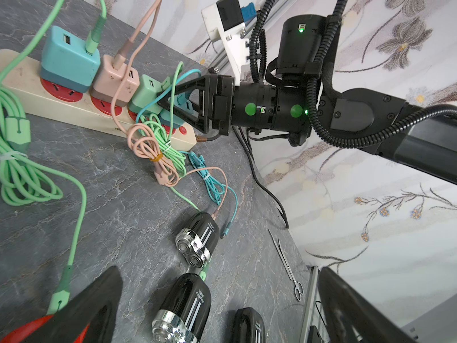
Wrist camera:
Prompt: Suppose the frame were flipped horizontally; would the black shaver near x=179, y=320 then be rightward of the teal charger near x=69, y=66?
(A) no
(B) yes
Response: A

Prompt: Cutting a strip off one side of this photo to lose the teal charger but keep the black shaver, which side should I cut, left or right?
(A) right
(B) left
Response: B

Prompt: After flipping this image so top swaps with bottom, is the power strip on the left or right?
(A) right
(B) left
Response: B

